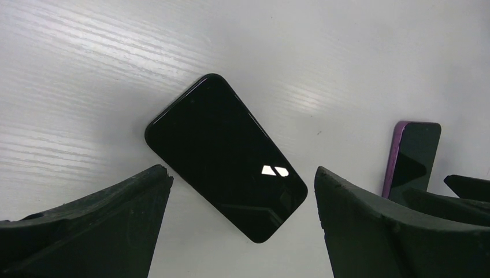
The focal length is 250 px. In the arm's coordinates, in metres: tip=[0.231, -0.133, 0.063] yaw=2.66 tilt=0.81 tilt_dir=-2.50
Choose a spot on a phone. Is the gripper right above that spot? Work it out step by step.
Phone: pixel (206, 135)
Going straight down, the gripper lands at: (216, 152)
Offset right in the picture ≈ -0.008 m
Offset up in the picture ≈ 0.013 m
Picture right, in the arm's axes = (cos(yaw), sin(yaw)) = (cos(2.66), sin(2.66)) = (-0.886, 0.463)
Picture up, in the arm's axes = (-sin(yaw), cos(yaw)) = (-0.463, -0.886)
Move = offset right · picture right + offset up · picture up = -0.008 · (-0.886, 0.463) + 0.013 · (-0.463, -0.886) = (0.001, -0.015) m
Target = tip + move = (0.231, -0.133) + (0.001, -0.015) = (0.232, -0.148) m
Distance to move = √(0.001² + (-0.015)²) = 0.015 m
Lined up (within 0.02 m)? 0.015 < 0.02, so yes
